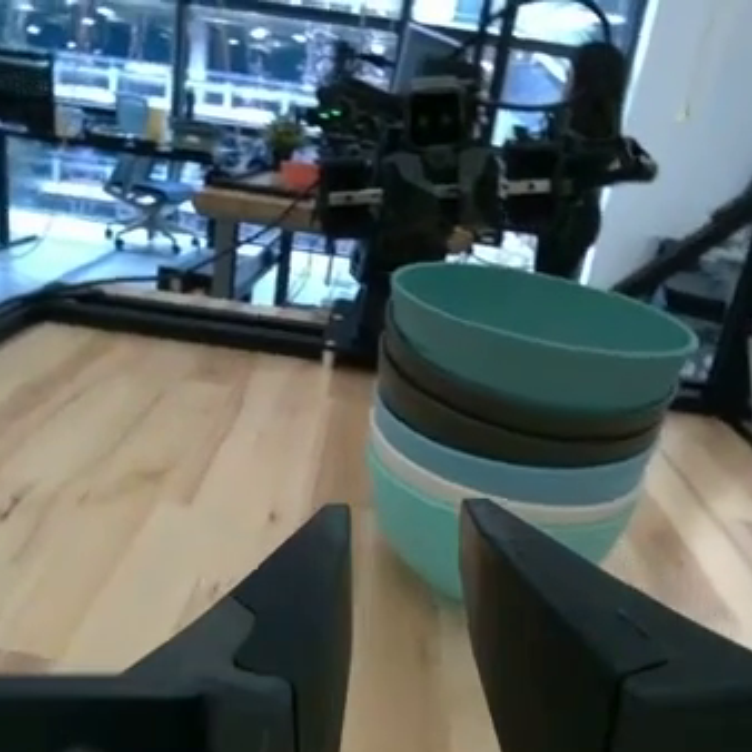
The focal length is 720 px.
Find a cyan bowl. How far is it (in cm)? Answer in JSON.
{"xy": [564, 365], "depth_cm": 29.7}
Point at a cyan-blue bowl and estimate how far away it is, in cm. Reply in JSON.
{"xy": [592, 486], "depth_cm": 32.6}
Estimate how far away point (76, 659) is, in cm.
32.3
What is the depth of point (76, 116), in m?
4.161
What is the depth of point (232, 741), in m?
0.038
